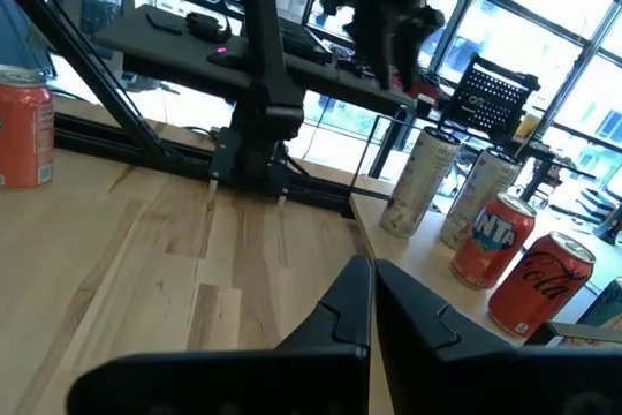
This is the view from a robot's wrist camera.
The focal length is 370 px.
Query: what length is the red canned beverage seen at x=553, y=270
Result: Roughly 4.9 inches.
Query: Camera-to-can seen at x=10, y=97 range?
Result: Roughly 14.5 inches.
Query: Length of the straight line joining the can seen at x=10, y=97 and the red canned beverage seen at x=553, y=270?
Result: Roughly 22.9 inches.
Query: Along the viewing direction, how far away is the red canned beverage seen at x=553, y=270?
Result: Roughly 15.5 inches.
